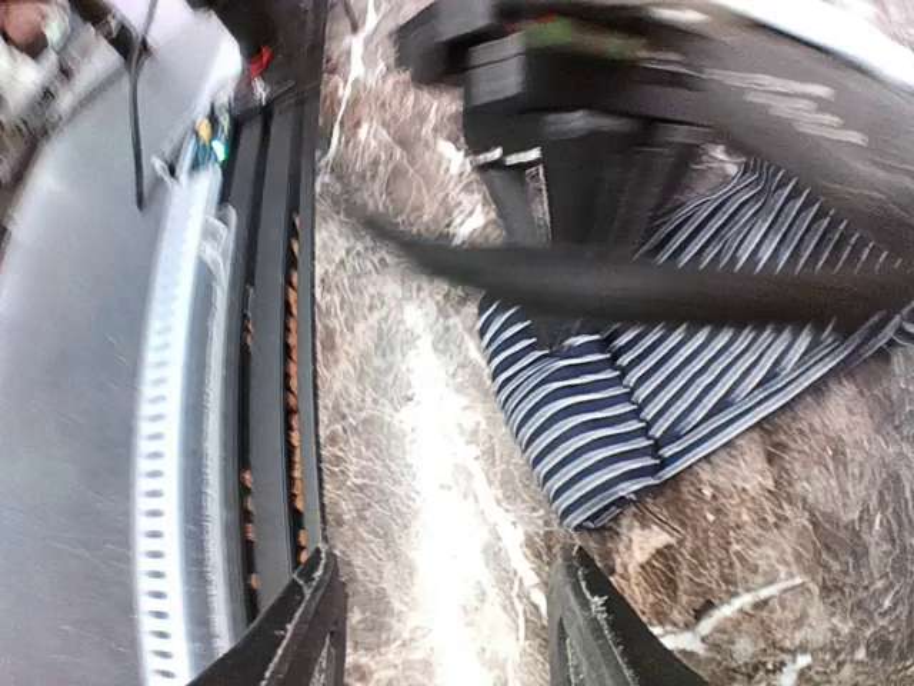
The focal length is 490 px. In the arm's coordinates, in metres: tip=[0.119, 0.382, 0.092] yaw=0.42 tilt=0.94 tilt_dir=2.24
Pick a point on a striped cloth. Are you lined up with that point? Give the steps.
Striped cloth: pixel (614, 410)
Where the gripper would land if it went straight down: (516, 580)
Error right in the picture ≈ 0.041 m
Error up in the picture ≈ 0.054 m
Picture right, in the arm's axes = (cos(yaw), sin(yaw)) = (cos(0.42), sin(0.42)) = (0.913, 0.408)
Picture up, in the arm's axes = (-sin(yaw), cos(yaw)) = (-0.408, 0.913)
Move = error right * picture right + error up * picture up = 0.041 * (0.913, 0.408) + 0.054 * (-0.408, 0.913) = (0.015, 0.066) m
Target = tip + move = (0.119, 0.382) + (0.015, 0.066) = (0.134, 0.448) m
Length of the move = sqrt(0.015^2 + 0.066^2) = 0.068 m
Lined up (within 0.02 m)? 0.068 >= 0.02, so no
